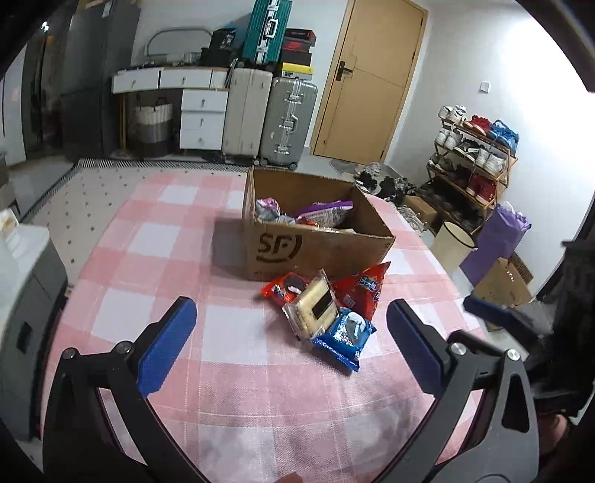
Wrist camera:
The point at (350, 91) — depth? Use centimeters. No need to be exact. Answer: Somewhere near 249 centimeters.
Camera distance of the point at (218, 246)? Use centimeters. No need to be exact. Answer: 43 centimeters, roughly.
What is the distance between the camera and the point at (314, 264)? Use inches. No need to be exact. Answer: Roughly 15 inches from the viewpoint.
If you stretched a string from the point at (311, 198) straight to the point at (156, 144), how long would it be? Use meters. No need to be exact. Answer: Roughly 2.05 meters in a straight line.
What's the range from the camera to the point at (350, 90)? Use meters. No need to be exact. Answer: The point at (350, 90) sits about 2.47 meters away.
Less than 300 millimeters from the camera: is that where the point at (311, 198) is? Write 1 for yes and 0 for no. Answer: 0
